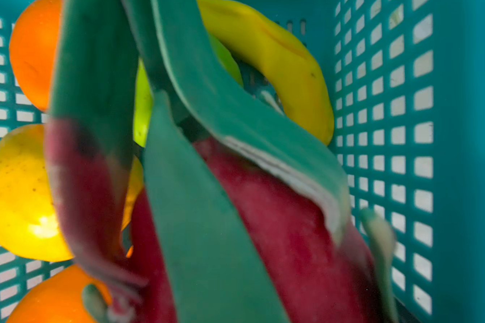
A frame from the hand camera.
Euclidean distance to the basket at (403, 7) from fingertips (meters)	0.120
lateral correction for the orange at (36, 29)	left
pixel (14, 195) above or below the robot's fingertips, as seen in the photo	above
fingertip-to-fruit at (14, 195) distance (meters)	0.121
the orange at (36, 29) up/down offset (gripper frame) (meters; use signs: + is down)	-0.087
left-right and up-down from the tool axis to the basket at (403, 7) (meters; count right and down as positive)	(0.057, -0.094)
